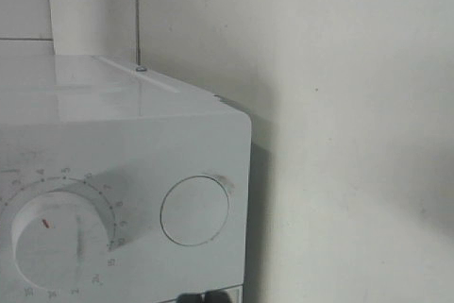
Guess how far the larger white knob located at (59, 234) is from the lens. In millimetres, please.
183mm

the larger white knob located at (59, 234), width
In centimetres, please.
3.5cm

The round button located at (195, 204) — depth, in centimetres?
21.8cm

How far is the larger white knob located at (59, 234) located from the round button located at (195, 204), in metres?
0.064m

